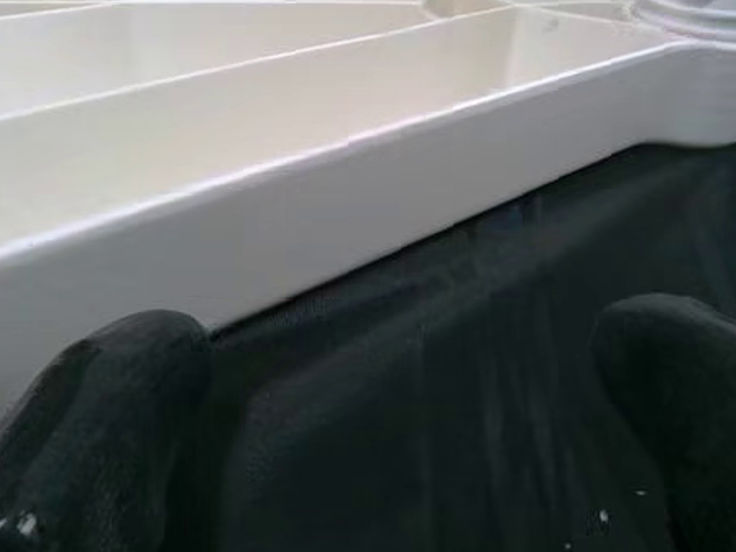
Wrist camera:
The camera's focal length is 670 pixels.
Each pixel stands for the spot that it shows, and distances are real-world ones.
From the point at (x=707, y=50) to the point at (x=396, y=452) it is 170 mm.
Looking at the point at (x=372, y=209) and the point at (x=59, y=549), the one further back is the point at (x=372, y=209).
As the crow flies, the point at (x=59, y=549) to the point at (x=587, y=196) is 179 mm.
